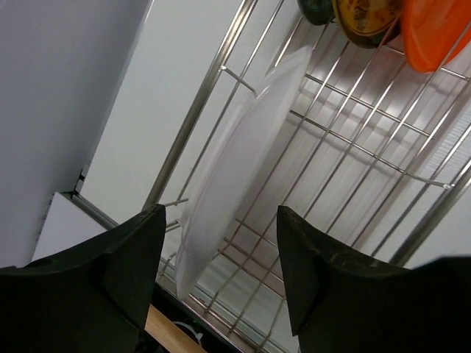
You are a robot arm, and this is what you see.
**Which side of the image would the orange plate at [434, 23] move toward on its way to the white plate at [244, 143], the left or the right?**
left

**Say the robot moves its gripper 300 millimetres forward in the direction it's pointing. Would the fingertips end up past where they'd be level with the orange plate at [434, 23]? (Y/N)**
Y

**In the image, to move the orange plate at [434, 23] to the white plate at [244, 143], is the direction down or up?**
down

